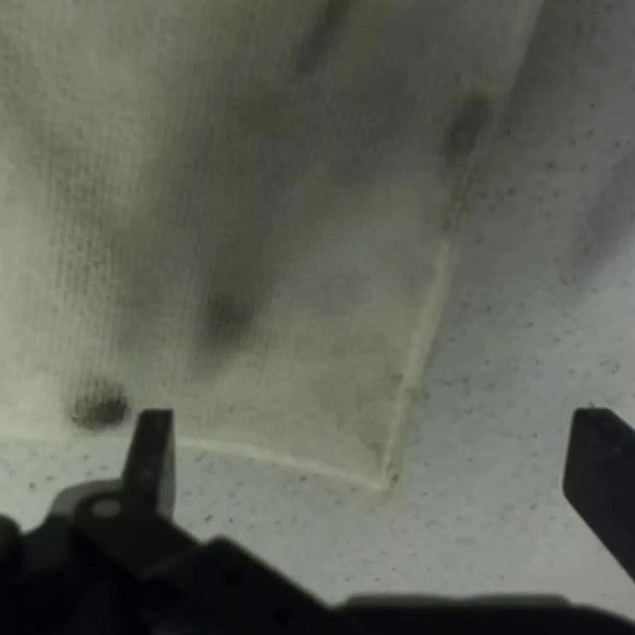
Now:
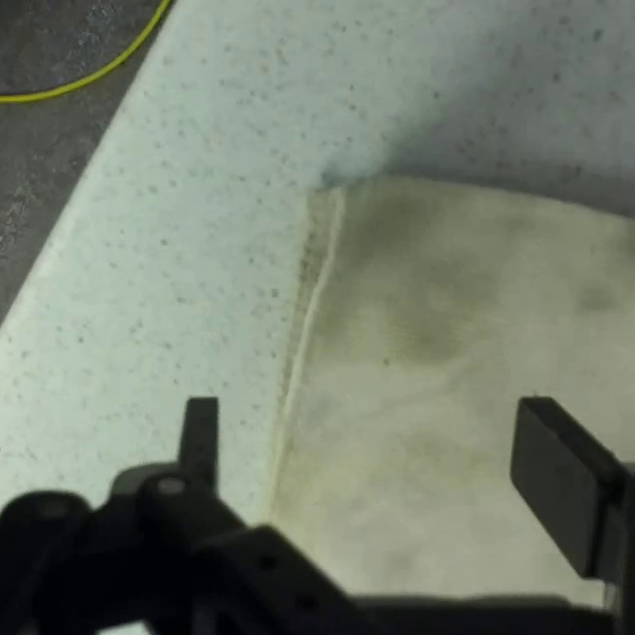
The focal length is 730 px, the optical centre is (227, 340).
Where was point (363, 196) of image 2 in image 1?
out of view
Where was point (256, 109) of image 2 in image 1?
out of view
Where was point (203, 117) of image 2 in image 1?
out of view
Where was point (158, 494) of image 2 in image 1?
on the gripper
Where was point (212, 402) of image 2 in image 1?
on the gripper
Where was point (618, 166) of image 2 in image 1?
out of view
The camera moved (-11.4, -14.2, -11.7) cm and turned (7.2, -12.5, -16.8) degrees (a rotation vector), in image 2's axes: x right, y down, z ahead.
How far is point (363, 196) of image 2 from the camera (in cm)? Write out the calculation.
In image 1: out of view, so can't triangulate
Estimated depth ≈ 21.0 cm
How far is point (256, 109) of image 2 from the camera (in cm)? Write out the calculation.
In image 1: out of view, so can't triangulate
Estimated depth ≈ 20.5 cm
